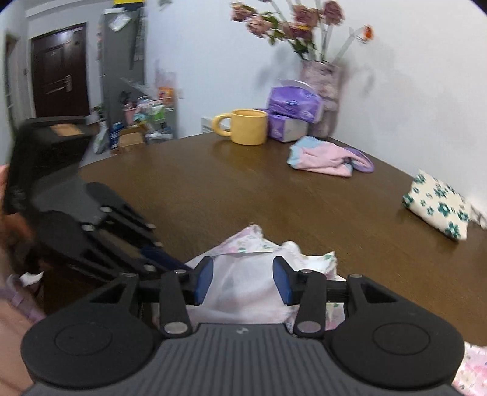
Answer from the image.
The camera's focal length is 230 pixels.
Prompt: If you stood beside the camera facing the same way as the lens, which side is the flower vase on, right or left?
Response: right

Prompt: Claim one: the yellow mug sits left of the flower vase. Claim two: the yellow mug sits right of the flower vase. Which claim is true, the first claim or the second claim?
Response: the first claim

